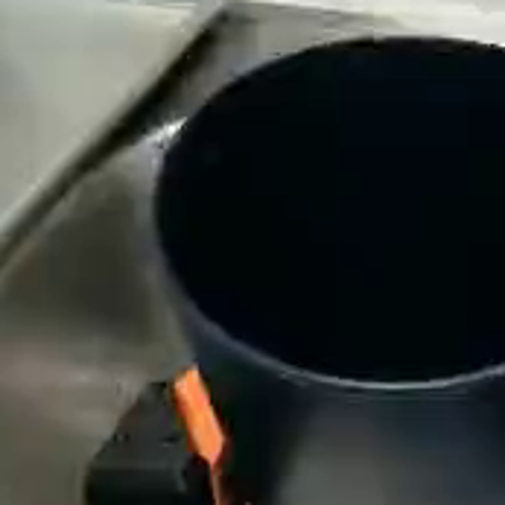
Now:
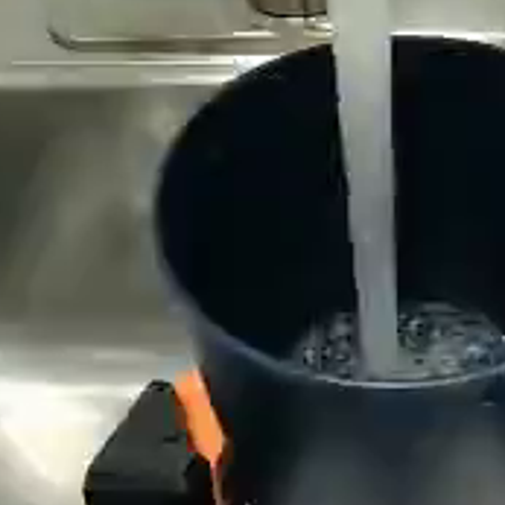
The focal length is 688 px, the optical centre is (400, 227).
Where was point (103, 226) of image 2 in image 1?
hidden
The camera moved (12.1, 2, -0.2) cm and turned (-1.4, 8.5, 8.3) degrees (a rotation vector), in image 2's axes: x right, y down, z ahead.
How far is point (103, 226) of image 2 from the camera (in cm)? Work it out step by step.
Match in image 1: hidden, so can't triangulate
Depth ≈ 34.7 cm
